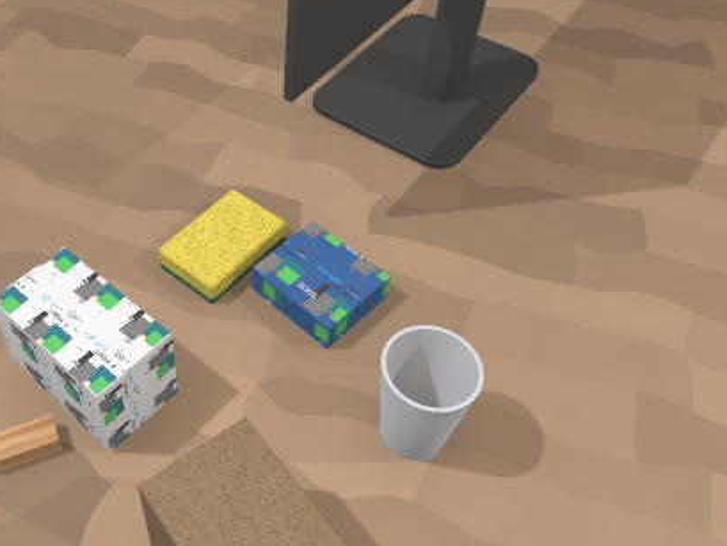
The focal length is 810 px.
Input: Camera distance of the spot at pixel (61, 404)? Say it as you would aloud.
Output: twenty-three inches
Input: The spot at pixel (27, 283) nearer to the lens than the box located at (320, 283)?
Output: yes
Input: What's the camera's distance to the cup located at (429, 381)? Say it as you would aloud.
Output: twenty-four inches
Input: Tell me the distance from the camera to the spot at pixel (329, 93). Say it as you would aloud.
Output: thirty-three inches
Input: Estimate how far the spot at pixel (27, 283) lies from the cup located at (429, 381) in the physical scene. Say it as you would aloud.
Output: twelve inches
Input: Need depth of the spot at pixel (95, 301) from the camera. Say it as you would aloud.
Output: twenty-two inches
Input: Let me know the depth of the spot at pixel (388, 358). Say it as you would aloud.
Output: twenty-two inches
